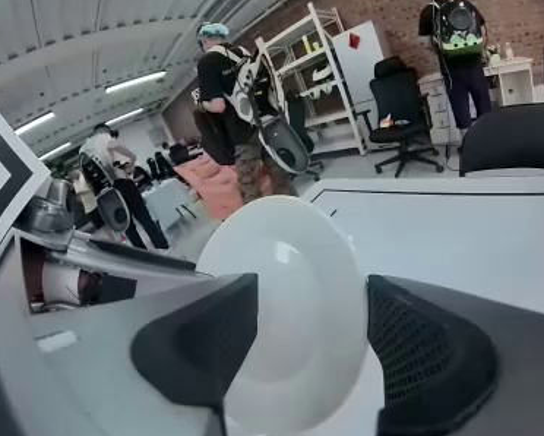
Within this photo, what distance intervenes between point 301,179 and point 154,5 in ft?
9.95

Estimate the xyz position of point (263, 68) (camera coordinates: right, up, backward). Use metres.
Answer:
(-0.083, 0.939, -1.209)

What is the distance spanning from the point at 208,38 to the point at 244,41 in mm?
2881

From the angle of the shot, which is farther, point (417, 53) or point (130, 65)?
point (130, 65)

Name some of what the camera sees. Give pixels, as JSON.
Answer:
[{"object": "plate", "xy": [282, 283]}]

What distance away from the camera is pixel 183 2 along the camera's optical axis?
6.882 ft

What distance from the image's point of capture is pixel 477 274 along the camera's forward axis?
0.17 m

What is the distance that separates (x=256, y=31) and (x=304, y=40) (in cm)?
153.9

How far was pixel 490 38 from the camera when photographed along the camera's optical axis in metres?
1.12

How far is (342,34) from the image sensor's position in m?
1.77

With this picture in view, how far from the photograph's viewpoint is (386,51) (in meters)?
1.77

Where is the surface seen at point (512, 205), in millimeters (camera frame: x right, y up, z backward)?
(302, -3, -186)

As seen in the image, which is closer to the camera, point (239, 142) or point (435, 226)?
point (435, 226)

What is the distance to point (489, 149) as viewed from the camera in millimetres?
427

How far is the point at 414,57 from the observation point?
1.84 meters

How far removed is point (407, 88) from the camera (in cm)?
159.3

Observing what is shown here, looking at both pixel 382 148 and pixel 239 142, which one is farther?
pixel 382 148

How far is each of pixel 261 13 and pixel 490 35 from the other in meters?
3.29
